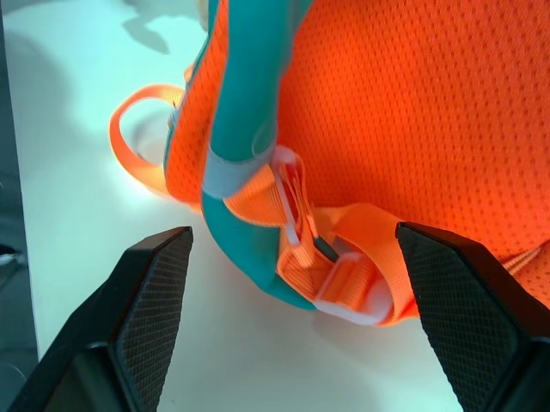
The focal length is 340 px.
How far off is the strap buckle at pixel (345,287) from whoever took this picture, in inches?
4.6 inches.
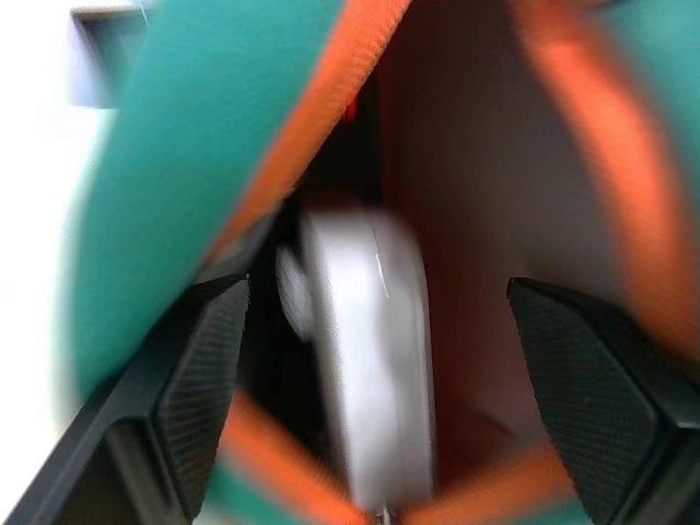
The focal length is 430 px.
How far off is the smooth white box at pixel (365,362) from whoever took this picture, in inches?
4.4 inches.
